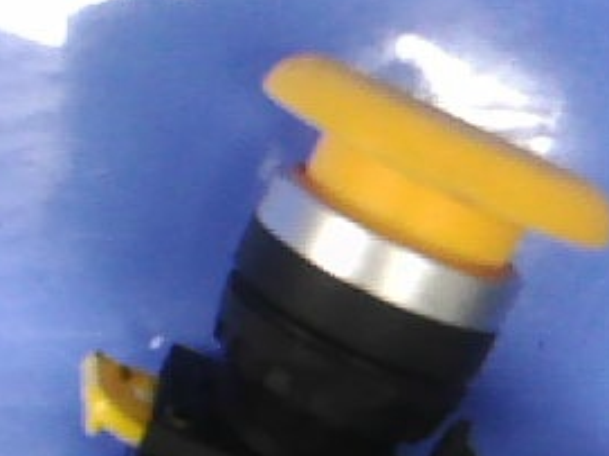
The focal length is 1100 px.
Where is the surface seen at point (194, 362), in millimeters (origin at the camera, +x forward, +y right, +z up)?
(124, -12, -15)

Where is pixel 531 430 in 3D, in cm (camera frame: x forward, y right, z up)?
(14.1, 2.9, -2.6)

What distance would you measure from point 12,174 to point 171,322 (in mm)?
27

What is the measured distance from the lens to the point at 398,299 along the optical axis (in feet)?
0.35

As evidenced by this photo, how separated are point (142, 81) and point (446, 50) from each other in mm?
36

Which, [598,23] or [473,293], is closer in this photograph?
[473,293]

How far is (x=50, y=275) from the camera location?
5.36 inches

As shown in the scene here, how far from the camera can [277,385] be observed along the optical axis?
0.361ft

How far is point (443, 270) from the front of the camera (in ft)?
0.35

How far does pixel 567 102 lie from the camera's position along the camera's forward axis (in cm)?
13.5

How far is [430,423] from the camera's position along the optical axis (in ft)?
0.38

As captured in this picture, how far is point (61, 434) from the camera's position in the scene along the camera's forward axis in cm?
13.9

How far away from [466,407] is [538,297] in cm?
1.7

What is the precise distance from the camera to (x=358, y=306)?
107 millimetres

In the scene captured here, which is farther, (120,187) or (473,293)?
(120,187)

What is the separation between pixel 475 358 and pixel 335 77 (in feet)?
0.10

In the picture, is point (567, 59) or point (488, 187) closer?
point (488, 187)

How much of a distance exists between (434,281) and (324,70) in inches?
0.93

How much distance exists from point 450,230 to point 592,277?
1.48 inches

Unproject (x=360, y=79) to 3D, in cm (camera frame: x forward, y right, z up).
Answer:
(11.0, 0.5, 1.5)

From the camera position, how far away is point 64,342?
138 mm
